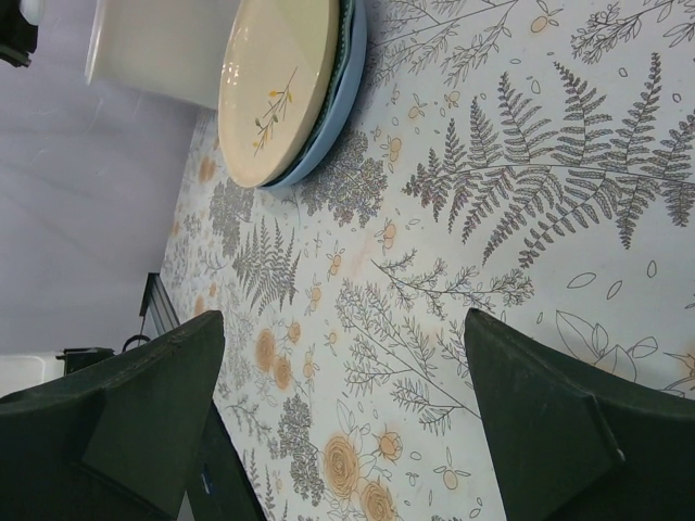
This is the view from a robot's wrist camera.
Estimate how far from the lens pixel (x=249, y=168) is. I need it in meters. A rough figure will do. About 0.39 meters.
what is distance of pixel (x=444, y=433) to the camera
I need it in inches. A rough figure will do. About 9 inches.
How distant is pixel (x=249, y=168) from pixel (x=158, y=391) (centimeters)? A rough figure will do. About 32 centimeters.
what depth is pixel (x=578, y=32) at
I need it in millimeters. About 195 millimeters.
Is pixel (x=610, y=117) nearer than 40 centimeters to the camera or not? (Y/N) Y.
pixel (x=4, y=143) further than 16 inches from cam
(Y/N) Y.
